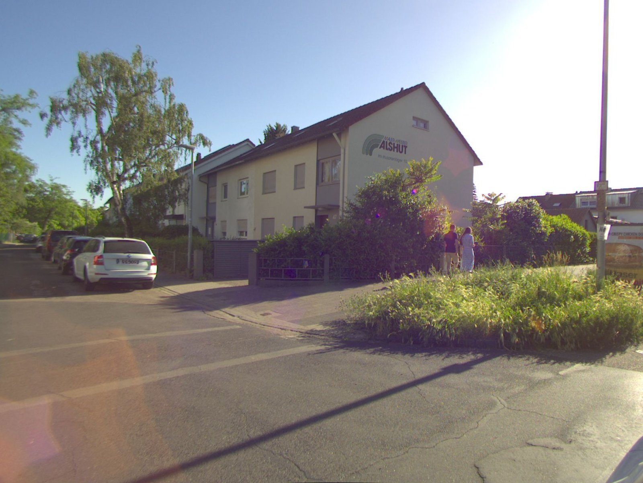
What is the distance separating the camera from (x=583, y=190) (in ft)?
218

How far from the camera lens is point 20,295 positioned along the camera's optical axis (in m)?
10.0

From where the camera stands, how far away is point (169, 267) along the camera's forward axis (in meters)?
16.6

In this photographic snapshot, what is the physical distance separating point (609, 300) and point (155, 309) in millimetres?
8464

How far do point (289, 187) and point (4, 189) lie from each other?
46077mm

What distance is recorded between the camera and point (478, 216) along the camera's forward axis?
55.3 feet

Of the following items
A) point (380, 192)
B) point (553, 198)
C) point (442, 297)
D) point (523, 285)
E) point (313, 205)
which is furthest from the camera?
point (553, 198)

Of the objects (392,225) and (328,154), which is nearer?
(392,225)

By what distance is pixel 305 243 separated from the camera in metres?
12.3

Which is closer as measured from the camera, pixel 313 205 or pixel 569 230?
pixel 313 205

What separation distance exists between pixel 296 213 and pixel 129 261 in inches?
458

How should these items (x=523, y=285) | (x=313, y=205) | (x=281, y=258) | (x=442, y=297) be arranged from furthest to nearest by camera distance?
(x=313, y=205) > (x=281, y=258) > (x=523, y=285) > (x=442, y=297)

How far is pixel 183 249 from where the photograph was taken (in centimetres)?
1560

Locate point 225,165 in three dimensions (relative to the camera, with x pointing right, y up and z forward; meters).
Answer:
(-6.71, 5.16, 28.29)

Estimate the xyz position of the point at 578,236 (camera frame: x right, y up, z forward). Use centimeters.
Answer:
(1470, 28, 2226)

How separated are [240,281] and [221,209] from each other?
1847 centimetres

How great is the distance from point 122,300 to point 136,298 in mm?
446

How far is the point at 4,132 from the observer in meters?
39.9

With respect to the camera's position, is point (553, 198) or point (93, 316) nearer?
point (93, 316)

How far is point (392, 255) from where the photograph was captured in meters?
12.7

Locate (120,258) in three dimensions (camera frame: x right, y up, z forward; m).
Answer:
(-5.37, -0.44, 10.89)

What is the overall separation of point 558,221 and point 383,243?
13217 mm

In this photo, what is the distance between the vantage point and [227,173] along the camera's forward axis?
3006 centimetres
